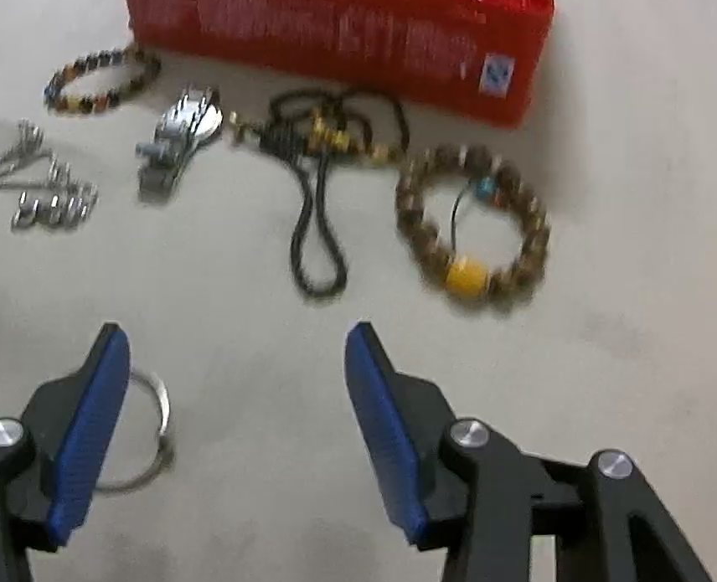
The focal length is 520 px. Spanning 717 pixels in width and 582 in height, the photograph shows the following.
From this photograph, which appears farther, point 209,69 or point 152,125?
point 209,69

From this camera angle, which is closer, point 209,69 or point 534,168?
point 534,168

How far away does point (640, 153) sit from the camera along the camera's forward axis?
10.33 inches

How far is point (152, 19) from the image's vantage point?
0.257 metres

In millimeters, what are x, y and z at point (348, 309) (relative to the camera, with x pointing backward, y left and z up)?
(-190, 3, -7)

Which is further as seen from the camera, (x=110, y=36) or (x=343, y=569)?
(x=110, y=36)

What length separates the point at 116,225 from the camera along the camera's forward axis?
19.9cm

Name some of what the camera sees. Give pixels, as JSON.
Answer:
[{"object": "thin silver bangle", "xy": [143, 432]}]

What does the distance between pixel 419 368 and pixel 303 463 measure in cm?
5.2

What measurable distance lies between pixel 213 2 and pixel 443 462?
0.258 meters

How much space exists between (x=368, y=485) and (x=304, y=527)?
0.94 inches

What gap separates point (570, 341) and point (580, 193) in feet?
0.274

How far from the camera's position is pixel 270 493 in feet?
0.498

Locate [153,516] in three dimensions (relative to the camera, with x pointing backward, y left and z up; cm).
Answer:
(-14.1, 5.9, -7.3)

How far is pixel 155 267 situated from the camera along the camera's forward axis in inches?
7.51

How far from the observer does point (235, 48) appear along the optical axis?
0.858 feet

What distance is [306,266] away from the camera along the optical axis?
0.198 metres

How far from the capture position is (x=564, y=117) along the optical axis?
0.270m
